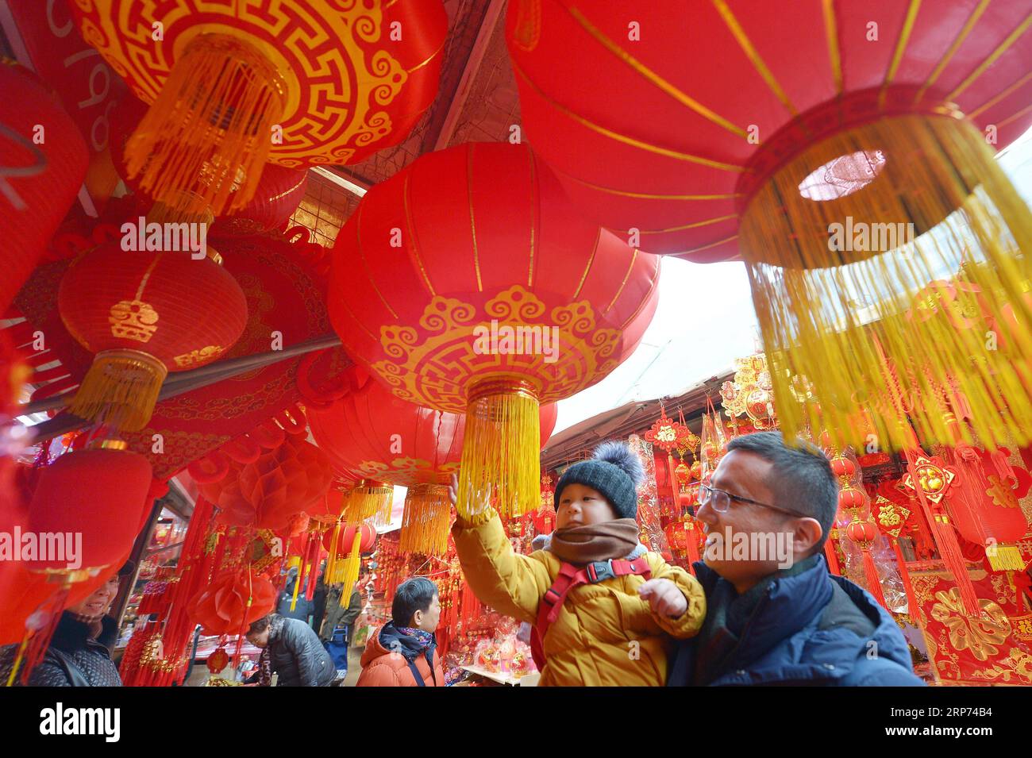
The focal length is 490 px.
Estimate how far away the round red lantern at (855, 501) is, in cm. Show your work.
Opposite edges: (852, 486), (852, 516)
Physical size ≈ 20.1 cm
Size in pixels = 516 − 486 = 30 px
Distance = focal length × physical size ÷ size in pixels = 490 × 20.1 ÷ 30 = 328.3 cm
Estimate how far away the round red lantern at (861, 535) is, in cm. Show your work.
Opposite edges: (846, 531), (878, 531)
Physical size ≈ 22.1 cm
Size in pixels = 878 − 846 = 32 px
Distance = focal length × physical size ÷ size in pixels = 490 × 22.1 ÷ 32 = 338.4 cm
